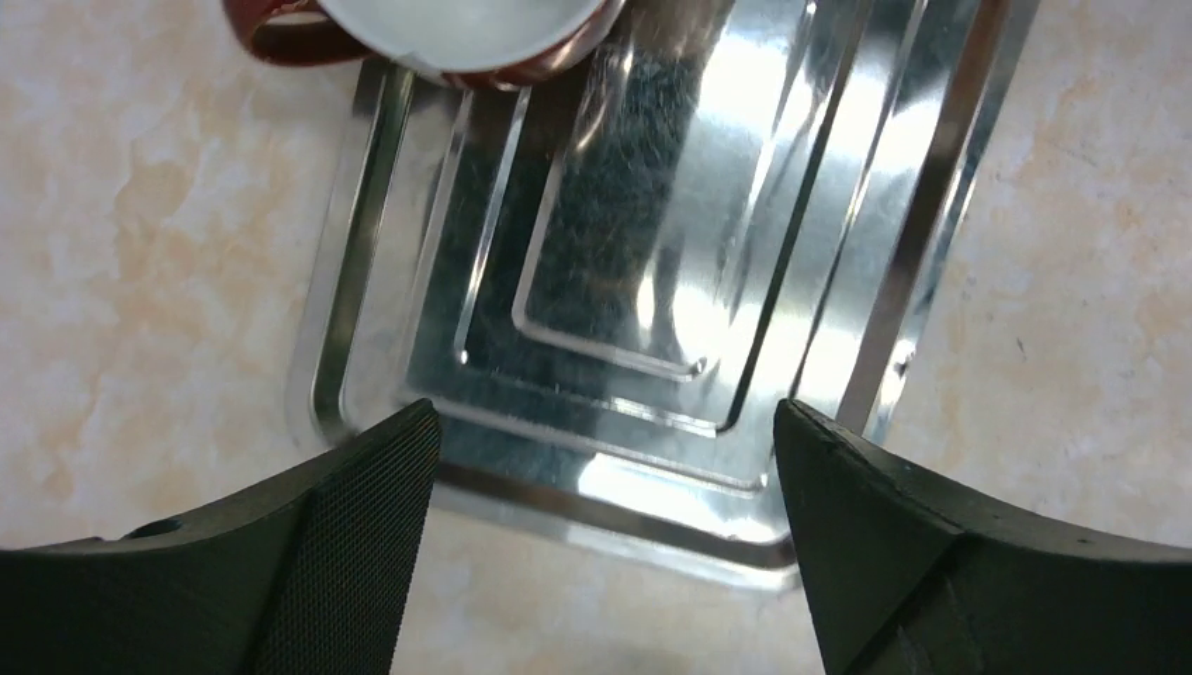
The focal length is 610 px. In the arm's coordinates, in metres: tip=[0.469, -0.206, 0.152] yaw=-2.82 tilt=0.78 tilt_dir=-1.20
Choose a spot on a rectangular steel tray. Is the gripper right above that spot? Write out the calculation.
Rectangular steel tray: at (634, 245)
Going straight down, the gripper lands at: (620, 355)
Error right in the picture: about 0.006 m
Error up in the picture: about 0.050 m
Picture right, in the arm's axes = (cos(yaw), sin(yaw)) = (cos(-2.82), sin(-2.82)) = (-0.949, -0.316)
Picture up, in the arm's axes = (-sin(yaw), cos(yaw)) = (0.316, -0.949)
Move = error right * picture right + error up * picture up = 0.006 * (-0.949, -0.316) + 0.050 * (0.316, -0.949) = (0.010, -0.049) m
New position = tip + move = (0.469, -0.206) + (0.010, -0.049) = (0.479, -0.255) m
Length of the move = sqrt(0.010^2 + (-0.049)^2) = 0.050 m
Lined up (within 0.02 m)? 0.050 >= 0.02, so no
